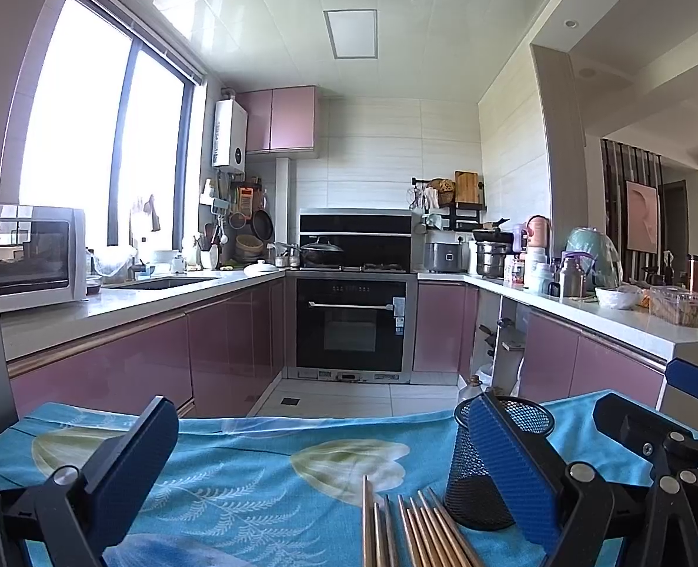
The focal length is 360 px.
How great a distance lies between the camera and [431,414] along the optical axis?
1.507ft

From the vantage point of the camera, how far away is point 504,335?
169.1cm

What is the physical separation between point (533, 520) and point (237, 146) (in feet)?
9.322

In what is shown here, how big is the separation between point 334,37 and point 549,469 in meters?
2.429

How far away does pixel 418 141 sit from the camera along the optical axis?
288.4cm

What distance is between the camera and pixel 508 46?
69.96 inches

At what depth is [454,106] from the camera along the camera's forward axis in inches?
111.22

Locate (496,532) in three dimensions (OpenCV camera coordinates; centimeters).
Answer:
(13.0, 20.8, 23.6)

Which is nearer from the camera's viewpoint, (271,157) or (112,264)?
(112,264)

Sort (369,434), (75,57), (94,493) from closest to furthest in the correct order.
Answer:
(94,493) → (369,434) → (75,57)

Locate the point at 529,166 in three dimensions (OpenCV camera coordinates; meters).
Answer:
(1.093, -0.702, 1.908)

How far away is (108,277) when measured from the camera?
1274 mm

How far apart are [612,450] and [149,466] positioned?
483 millimetres

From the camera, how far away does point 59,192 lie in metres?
1.126

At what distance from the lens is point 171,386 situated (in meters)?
0.988

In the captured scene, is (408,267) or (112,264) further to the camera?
(408,267)

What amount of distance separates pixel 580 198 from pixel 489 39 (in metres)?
1.110

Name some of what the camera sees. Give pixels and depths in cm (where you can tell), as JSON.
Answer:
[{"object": "blue floral cloth", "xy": [231, 504], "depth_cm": 26.8}, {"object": "black mesh holder", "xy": [470, 479]}]
